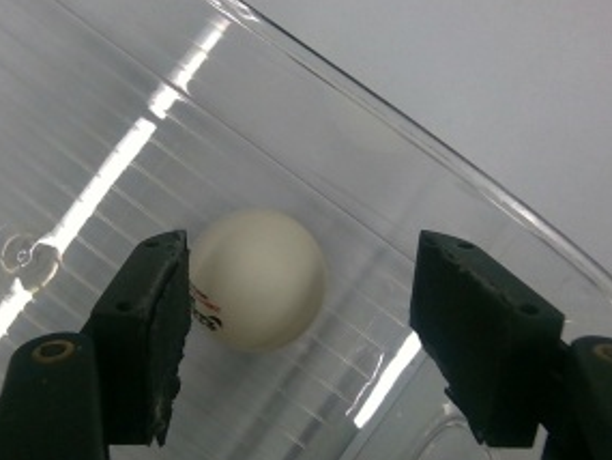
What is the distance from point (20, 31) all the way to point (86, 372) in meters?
0.15

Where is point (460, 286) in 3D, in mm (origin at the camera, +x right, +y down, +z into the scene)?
(27, 10, 86)

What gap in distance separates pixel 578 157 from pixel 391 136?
68 mm

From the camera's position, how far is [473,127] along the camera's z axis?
0.17 metres

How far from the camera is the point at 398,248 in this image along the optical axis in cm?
16.9

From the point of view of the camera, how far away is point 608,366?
6.9cm

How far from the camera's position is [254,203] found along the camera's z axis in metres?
0.16

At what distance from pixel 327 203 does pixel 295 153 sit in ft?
0.07

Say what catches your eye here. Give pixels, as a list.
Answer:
- white ping-pong ball [258,278]

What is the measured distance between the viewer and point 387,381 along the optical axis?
16.4 centimetres

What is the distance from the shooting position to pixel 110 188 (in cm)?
15.8

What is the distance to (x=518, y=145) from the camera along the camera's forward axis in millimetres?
175

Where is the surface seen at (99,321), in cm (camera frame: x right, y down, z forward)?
(-3.0, 1.3, 6.6)

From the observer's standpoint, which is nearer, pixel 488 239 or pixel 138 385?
pixel 138 385

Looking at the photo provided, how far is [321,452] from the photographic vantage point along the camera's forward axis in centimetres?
15.9

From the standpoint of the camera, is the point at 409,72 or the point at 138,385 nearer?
the point at 138,385

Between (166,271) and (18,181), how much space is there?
110mm

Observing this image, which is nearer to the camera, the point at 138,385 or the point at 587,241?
the point at 138,385
